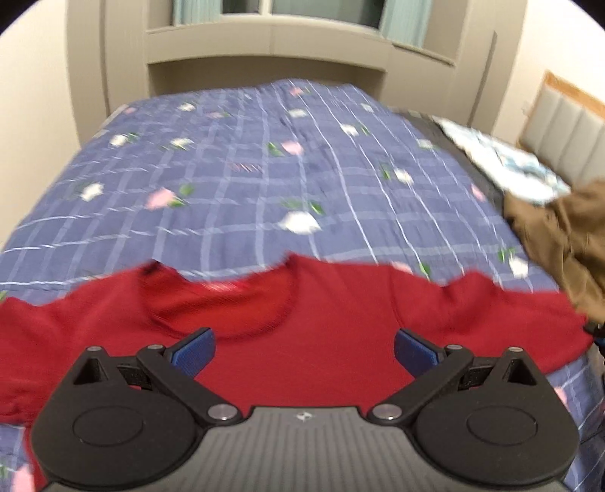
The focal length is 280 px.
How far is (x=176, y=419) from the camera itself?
0.053 metres

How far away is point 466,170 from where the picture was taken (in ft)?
2.273

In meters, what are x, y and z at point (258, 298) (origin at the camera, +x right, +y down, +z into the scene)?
(-0.047, 0.037, 0.282)

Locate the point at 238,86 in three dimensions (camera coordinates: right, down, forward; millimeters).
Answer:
(-388, -1024, 1375)

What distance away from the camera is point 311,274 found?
306 millimetres

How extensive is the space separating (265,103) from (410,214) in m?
0.633

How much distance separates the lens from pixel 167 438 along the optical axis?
0.150ft

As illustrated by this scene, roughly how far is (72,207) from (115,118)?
1.857 feet

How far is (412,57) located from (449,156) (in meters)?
1.154

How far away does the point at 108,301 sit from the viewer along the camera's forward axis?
0.234 m

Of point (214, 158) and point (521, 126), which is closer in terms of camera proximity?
point (214, 158)

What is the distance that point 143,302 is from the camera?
0.240 m

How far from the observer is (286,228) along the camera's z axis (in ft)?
1.212

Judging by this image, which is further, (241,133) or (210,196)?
(241,133)

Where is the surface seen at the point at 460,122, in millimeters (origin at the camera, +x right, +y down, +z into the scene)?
(1081, -969, 1556)

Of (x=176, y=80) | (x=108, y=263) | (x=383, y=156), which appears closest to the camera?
(x=108, y=263)

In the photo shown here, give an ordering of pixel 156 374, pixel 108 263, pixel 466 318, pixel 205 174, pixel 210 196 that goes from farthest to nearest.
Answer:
1. pixel 205 174
2. pixel 210 196
3. pixel 108 263
4. pixel 466 318
5. pixel 156 374

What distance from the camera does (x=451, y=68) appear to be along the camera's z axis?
4.164 ft

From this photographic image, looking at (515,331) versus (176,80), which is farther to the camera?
(176,80)

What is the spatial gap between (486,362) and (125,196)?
19.41 inches

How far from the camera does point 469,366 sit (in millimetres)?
80

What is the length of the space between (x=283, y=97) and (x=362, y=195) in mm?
611

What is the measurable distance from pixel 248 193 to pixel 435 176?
0.380 metres
